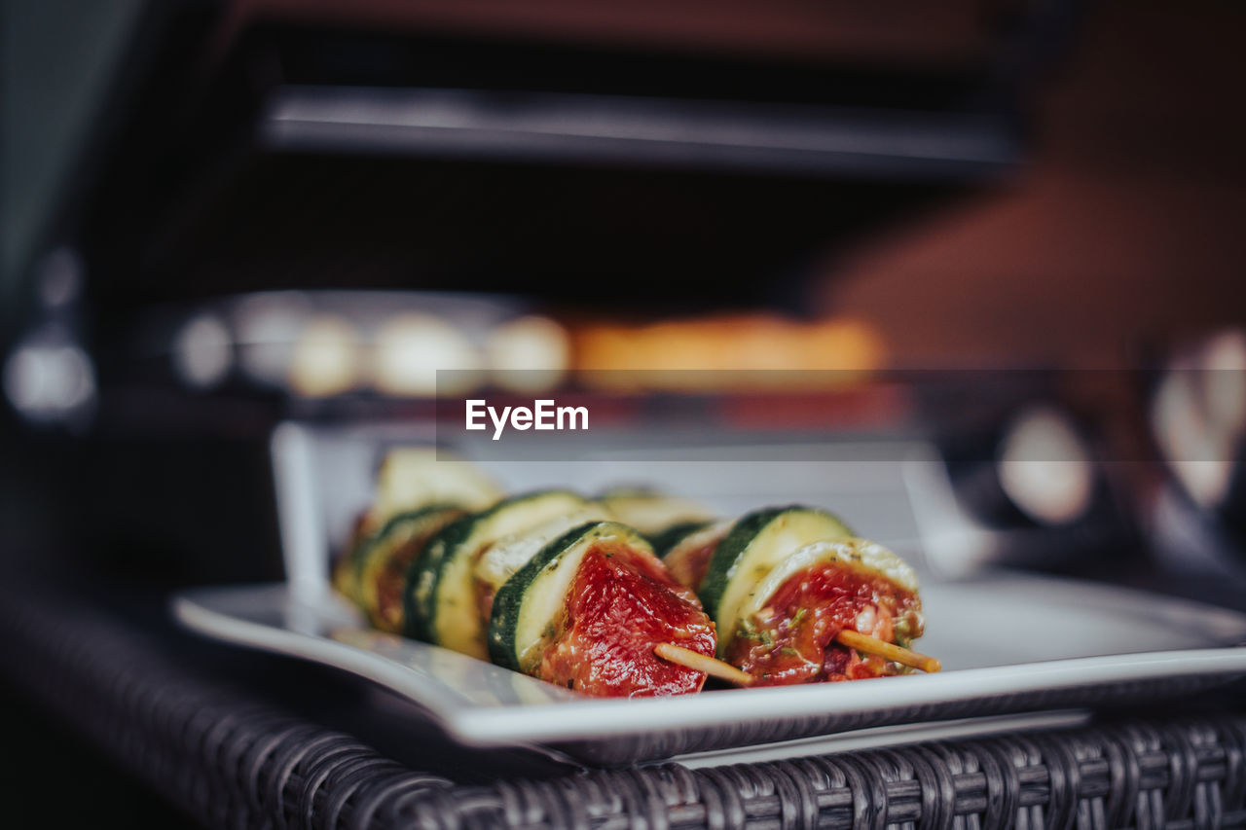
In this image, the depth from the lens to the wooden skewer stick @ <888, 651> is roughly 30.8 centimeters.
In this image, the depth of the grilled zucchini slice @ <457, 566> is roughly 34.9 centimeters.
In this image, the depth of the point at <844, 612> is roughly 31.3 centimeters.
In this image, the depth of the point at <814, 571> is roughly 31.8 centimeters.
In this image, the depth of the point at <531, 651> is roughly 31.0 centimeters.
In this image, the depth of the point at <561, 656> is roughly 30.6 centimeters.
